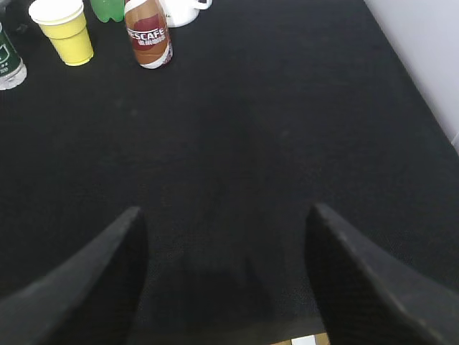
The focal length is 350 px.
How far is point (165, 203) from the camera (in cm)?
37.2
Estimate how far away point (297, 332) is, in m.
0.298
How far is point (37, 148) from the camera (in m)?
0.423
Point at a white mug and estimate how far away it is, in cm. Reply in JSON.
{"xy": [181, 12], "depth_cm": 53.8}
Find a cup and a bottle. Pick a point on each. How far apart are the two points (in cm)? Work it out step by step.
Cup: pixel (61, 19), depth ≈ 44.4 cm
Bottle: pixel (144, 14), depth ≈ 43.1 cm
Gap across the image ≈ 10.7 cm
Depth gap = 44.4 − 43.1 = 1.3 cm
Distance = √(gap across the image² + depth gap²) = √(10.7² + 1.3²) = 10.8 cm
